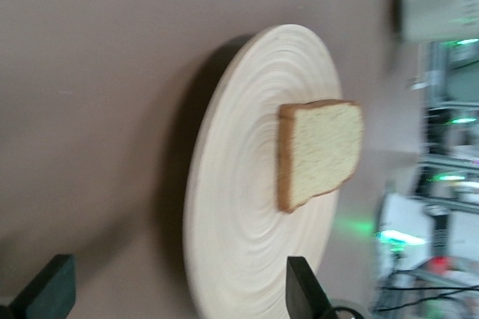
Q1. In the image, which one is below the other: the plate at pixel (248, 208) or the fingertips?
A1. The fingertips appear below the plate at pixel (248, 208) in the image.

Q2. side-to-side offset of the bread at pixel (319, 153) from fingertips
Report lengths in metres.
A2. 0.136 m to the right, approximately.

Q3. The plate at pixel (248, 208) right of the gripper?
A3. yes

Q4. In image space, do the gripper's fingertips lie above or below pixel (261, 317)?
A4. The gripper's fingertips appear above pixel (261, 317) in the image.

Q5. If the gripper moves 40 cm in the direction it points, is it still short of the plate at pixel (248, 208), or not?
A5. no

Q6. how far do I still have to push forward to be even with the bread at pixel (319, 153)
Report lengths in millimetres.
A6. Looks like 229 mm.

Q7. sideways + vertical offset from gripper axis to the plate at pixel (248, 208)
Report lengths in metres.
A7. Shift 0.051 m to the right and 0.027 m down.

